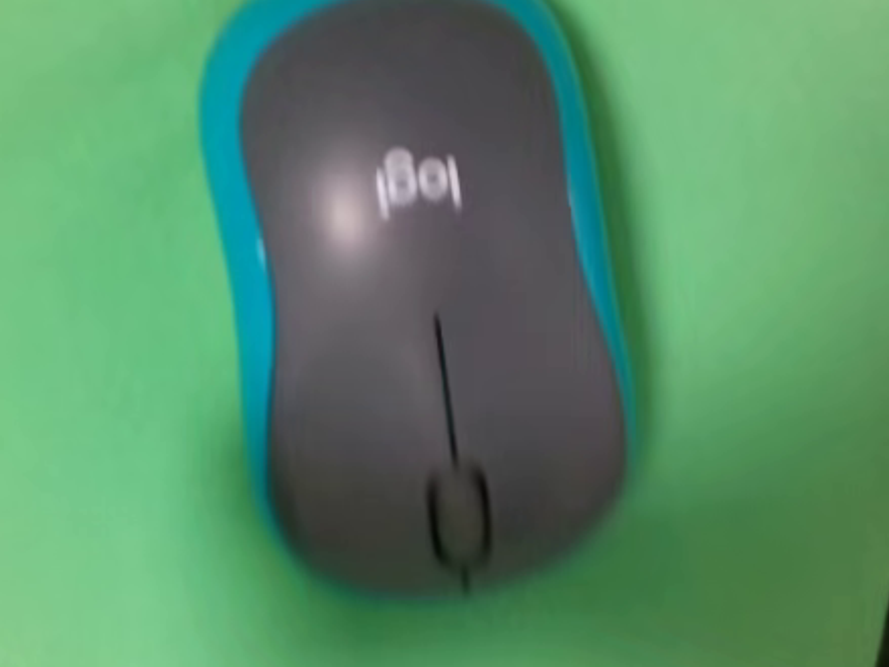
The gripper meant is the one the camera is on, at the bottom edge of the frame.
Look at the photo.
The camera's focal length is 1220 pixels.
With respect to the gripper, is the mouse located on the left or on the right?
right
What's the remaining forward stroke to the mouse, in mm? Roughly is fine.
51
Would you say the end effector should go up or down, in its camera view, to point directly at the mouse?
up
